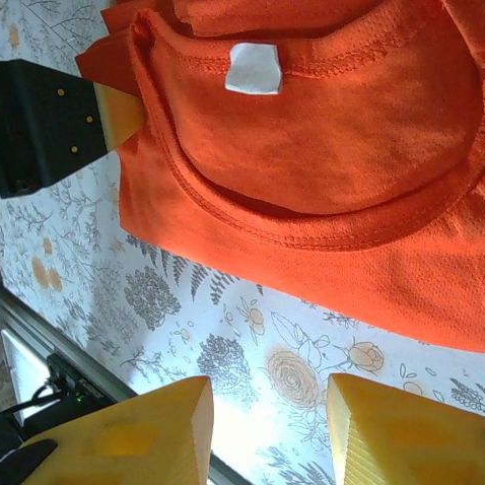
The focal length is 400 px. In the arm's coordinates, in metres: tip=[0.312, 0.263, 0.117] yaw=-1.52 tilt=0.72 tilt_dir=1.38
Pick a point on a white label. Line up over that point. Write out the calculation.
White label: at (255, 71)
Spot straight below the gripper: (395, 295)
Error right in the image ≈ -0.051 m
Error up in the image ≈ 0.081 m
Image right, in the arm's axes = (cos(yaw), sin(yaw)) = (cos(-1.52), sin(-1.52)) = (0.051, -0.999)
Image up, in the arm's axes = (-sin(yaw), cos(yaw)) = (0.999, 0.051)
Move = error right · image right + error up · image up = -0.051 · (0.051, -0.999) + 0.081 · (0.999, 0.051) = (0.078, 0.055) m
Target = tip + move = (0.312, 0.263) + (0.078, 0.055) = (0.390, 0.318) m
Distance to move = √(0.078² + 0.055²) = 0.095 m
Lined up before the move (within 0.02 m)? 0.095 ≥ 0.02, so no
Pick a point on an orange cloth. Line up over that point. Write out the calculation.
Orange cloth: at (376, 192)
Spot straight below the gripper: (395, 295)
Error right in the image ≈ -0.007 m
Error up in the image ≈ 0.039 m
Image right, in the arm's axes = (cos(yaw), sin(yaw)) = (cos(-1.52), sin(-1.52)) = (0.051, -0.999)
Image up, in the arm's axes = (-sin(yaw), cos(yaw)) = (0.999, 0.051)
Move = error right · image right + error up · image up = -0.007 · (0.051, -0.999) + 0.039 · (0.999, 0.051) = (0.039, 0.009) m
Target = tip + move = (0.312, 0.263) + (0.039, 0.009) = (0.351, 0.272) m
Distance to move = √(0.039² + 0.009²) = 0.040 m
Lined up before the move (within 0.02 m)? 0.040 ≥ 0.02, so no
